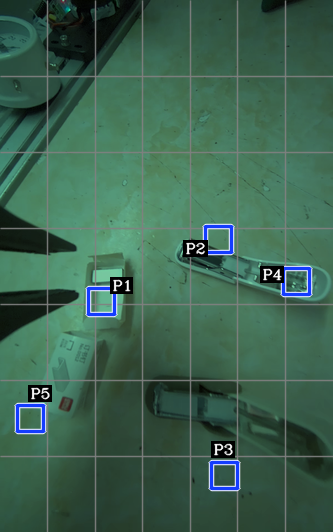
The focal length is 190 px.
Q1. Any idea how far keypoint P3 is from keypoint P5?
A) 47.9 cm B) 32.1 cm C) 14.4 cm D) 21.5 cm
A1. C) 14.4 cm

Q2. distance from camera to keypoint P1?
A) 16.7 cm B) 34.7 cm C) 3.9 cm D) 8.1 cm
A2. A) 16.7 cm

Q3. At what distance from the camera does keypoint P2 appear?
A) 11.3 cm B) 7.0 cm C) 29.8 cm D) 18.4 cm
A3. D) 18.4 cm

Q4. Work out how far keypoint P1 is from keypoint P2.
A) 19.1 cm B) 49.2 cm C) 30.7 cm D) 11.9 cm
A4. D) 11.9 cm

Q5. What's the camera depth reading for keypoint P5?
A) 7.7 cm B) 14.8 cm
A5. B) 14.8 cm

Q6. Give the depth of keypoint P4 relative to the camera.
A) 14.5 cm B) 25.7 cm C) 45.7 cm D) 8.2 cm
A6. A) 14.5 cm

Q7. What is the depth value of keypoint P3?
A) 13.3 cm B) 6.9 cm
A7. A) 13.3 cm

